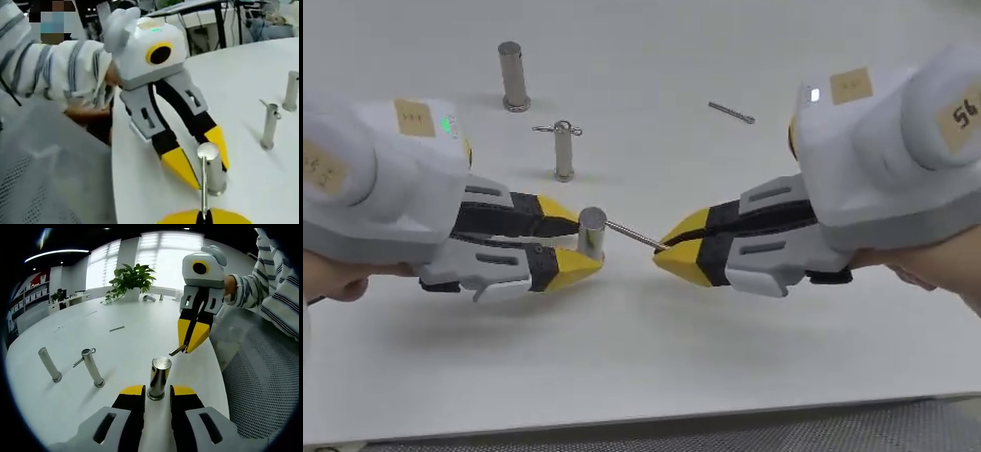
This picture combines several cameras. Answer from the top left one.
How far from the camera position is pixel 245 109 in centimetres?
25.6

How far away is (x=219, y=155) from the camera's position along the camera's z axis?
0.132 meters

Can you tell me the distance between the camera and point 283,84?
274mm

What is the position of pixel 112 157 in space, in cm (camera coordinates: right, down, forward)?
(-6.2, 7.0, 27.4)

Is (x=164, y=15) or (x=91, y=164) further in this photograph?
(x=164, y=15)

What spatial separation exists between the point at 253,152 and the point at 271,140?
2.9 cm

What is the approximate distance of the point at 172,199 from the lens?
179mm

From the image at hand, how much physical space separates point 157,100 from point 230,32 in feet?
6.106

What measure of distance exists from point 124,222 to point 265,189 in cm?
16.4

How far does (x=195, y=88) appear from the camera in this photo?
0.203m

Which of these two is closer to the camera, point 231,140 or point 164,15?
point 231,140

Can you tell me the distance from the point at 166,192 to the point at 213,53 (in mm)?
460

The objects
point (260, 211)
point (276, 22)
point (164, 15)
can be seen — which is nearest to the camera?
point (260, 211)

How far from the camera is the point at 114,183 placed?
0.228m

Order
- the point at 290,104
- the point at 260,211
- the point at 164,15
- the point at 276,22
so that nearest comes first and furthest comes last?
the point at 260,211 < the point at 290,104 < the point at 164,15 < the point at 276,22

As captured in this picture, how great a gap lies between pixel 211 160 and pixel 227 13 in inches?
80.89

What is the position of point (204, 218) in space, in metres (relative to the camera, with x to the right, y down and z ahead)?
(0.033, 0.073, 0.100)

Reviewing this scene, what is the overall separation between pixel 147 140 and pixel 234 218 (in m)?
0.114

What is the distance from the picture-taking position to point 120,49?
0.170 meters

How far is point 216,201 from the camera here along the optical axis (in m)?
0.156

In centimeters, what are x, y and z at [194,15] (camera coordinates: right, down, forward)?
(41.0, -107.7, 169.2)

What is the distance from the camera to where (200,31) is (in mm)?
2218

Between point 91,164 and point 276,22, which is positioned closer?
point 91,164
